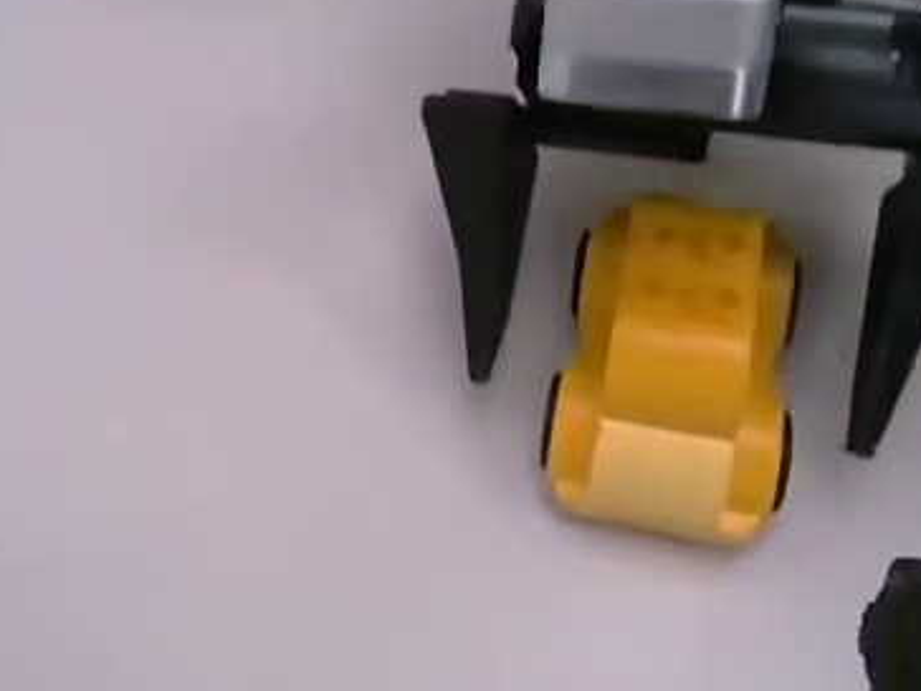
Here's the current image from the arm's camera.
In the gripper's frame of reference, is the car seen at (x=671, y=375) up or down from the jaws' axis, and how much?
The gripper should go 5.8 centimetres down.
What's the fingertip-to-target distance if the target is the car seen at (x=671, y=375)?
16.2 centimetres away.
